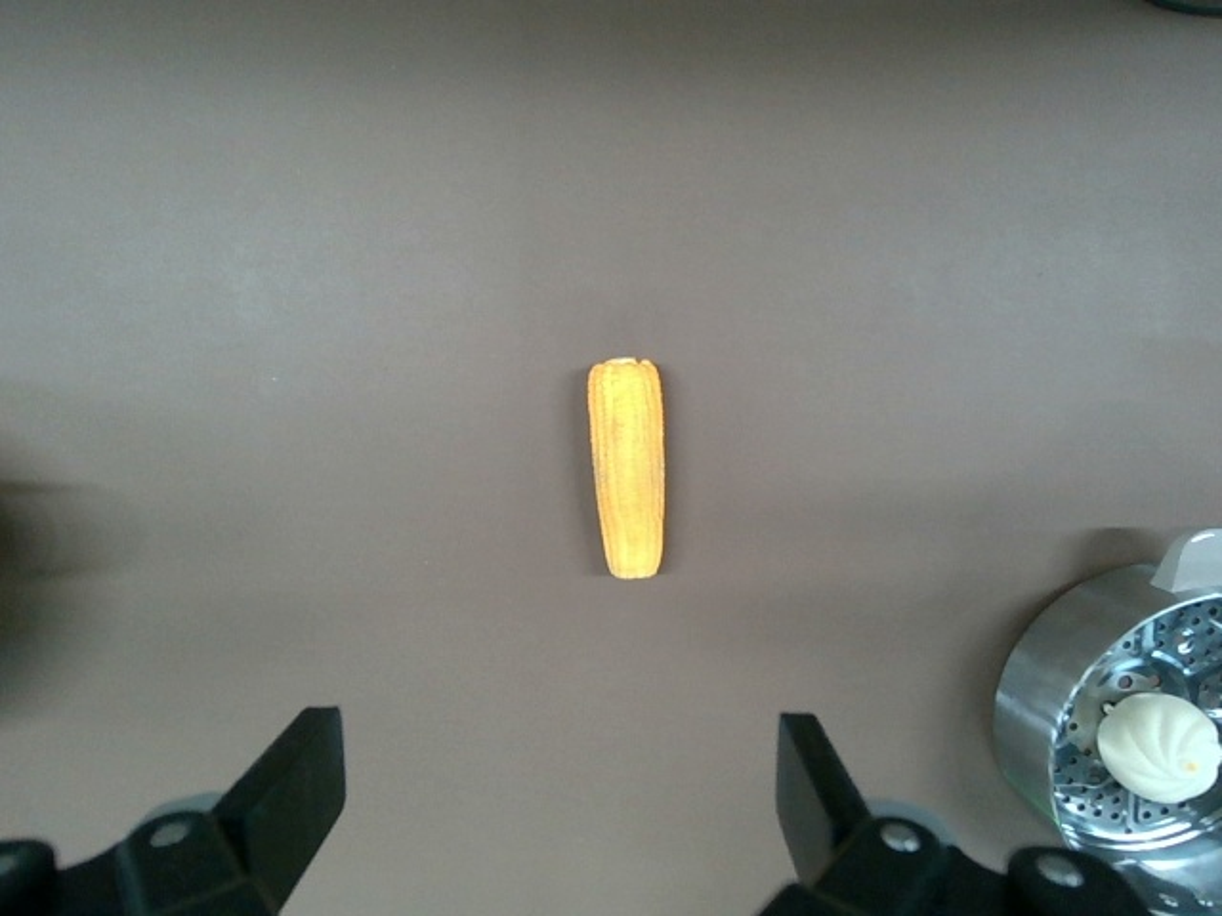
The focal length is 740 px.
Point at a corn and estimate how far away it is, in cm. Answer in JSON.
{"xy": [625, 386], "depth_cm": 49.9}
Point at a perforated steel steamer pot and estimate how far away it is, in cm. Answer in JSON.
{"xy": [1096, 647], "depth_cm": 49.6}
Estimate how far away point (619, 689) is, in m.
0.572
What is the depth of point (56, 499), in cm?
54.4
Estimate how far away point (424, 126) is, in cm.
51.5
